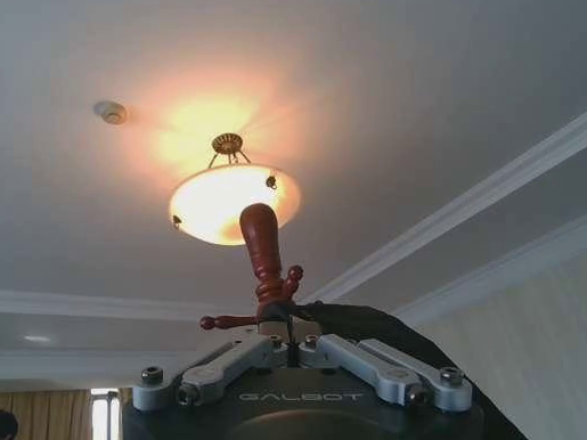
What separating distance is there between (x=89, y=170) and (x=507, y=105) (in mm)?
2052

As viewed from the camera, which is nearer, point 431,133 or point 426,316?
point 431,133

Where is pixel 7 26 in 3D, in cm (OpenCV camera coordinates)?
(-93.3, -63.2, 139.2)

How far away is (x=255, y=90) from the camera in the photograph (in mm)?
1852

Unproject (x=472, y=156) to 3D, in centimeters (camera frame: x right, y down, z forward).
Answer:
(100.9, -35.7, 259.6)

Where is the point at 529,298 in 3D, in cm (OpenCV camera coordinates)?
(183.2, 61.1, 357.3)

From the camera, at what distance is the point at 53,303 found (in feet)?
10.166

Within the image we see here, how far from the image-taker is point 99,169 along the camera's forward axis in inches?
81.45

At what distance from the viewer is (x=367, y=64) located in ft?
6.084

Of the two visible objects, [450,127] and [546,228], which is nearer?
[450,127]

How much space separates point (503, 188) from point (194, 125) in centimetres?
192.0

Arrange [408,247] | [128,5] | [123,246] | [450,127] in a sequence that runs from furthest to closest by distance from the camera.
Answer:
1. [408,247]
2. [123,246]
3. [450,127]
4. [128,5]

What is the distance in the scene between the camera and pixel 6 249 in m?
2.489

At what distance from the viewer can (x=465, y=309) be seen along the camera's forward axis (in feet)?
13.131

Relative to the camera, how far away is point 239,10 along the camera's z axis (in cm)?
152.6

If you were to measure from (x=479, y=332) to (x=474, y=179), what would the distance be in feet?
5.428

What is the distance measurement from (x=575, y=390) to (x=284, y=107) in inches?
114.40

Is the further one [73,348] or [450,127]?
[73,348]

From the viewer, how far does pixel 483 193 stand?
2.882m

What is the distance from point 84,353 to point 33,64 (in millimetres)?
3187

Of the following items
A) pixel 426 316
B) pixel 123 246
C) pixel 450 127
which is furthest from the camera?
pixel 426 316

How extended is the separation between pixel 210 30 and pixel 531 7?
4.029ft

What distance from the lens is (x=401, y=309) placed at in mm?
4483
